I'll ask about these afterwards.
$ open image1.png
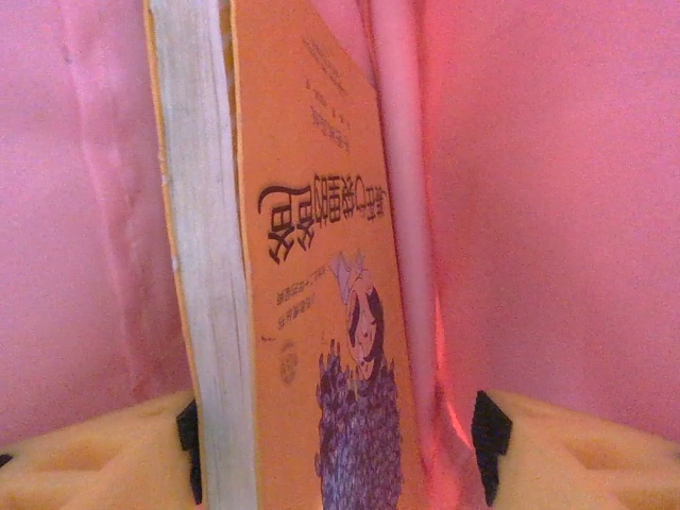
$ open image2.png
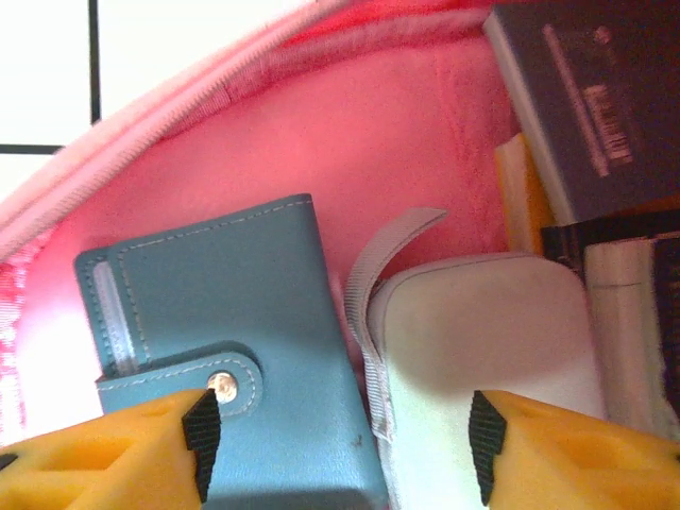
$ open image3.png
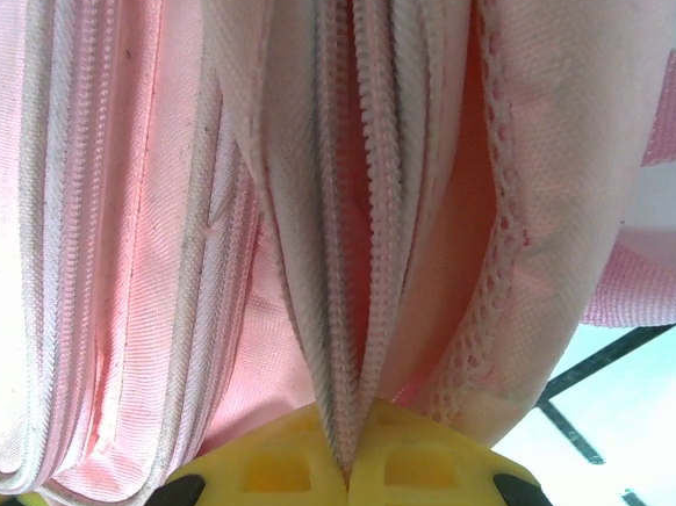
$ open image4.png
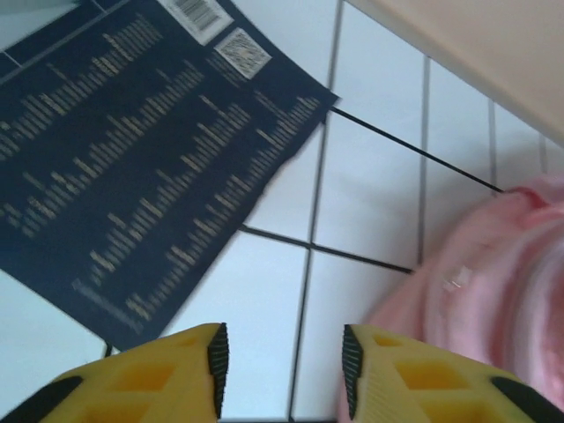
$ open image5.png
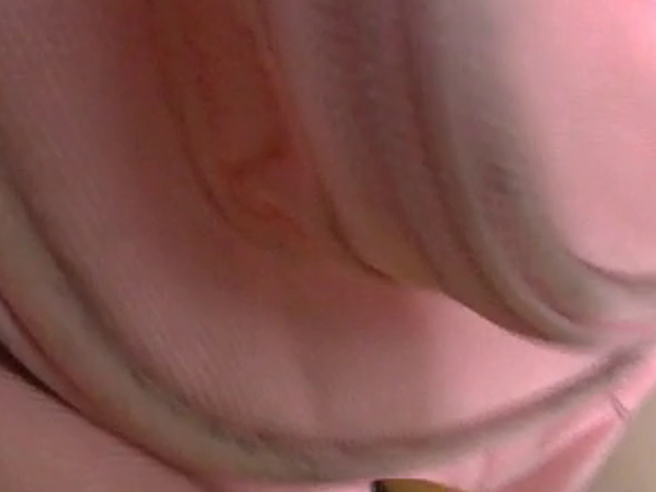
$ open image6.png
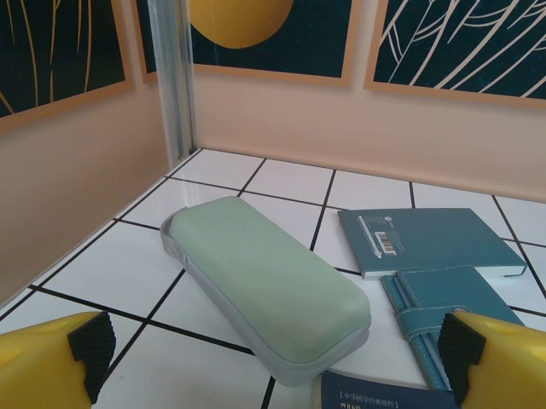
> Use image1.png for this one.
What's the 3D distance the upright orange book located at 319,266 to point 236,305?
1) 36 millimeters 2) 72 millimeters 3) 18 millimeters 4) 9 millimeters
1) 36 millimeters
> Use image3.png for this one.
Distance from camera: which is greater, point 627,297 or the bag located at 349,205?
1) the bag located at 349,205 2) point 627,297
2) point 627,297
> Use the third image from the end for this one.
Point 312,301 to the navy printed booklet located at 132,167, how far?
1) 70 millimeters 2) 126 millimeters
2) 126 millimeters
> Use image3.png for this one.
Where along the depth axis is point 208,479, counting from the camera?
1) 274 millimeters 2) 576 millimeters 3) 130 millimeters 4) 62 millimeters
4) 62 millimeters
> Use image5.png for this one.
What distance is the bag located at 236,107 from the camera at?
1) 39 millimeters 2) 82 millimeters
2) 82 millimeters
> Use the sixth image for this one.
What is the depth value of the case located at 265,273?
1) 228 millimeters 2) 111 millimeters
1) 228 millimeters
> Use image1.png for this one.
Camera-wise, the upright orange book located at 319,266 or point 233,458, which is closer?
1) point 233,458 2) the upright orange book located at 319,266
1) point 233,458
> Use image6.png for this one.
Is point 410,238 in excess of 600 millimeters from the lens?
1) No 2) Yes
1) No
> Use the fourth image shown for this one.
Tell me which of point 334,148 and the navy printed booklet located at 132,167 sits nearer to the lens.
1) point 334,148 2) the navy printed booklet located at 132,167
2) the navy printed booklet located at 132,167
